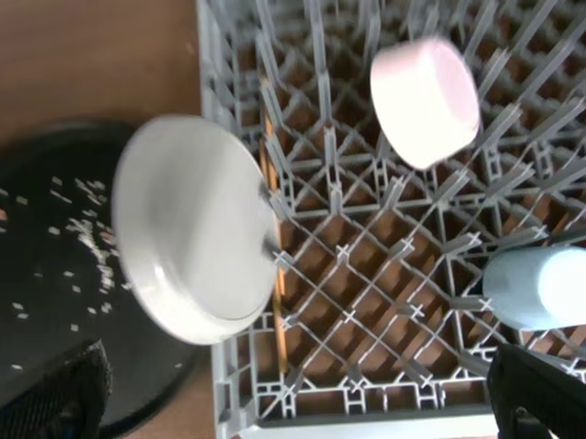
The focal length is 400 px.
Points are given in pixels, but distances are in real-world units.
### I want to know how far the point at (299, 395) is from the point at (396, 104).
The distance separating the point at (299, 395) and the point at (396, 104) is roughly 29 centimeters.

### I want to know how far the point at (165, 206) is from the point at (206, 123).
The distance separating the point at (165, 206) and the point at (206, 123) is roughly 9 centimeters.

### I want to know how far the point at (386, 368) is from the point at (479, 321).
The distance separating the point at (386, 368) and the point at (479, 321) is roughly 10 centimeters.

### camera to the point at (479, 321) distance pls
The depth of the point at (479, 321) is 38 centimeters.

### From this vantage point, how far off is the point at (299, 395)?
Looking through the camera, the point at (299, 395) is about 39 centimeters away.

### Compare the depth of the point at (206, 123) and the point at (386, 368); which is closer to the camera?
Depth-wise, of the point at (206, 123) and the point at (386, 368), the nearer is the point at (206, 123).

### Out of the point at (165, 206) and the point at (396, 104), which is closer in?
The point at (165, 206) and the point at (396, 104) differ in depth, and the closer of them is the point at (165, 206).

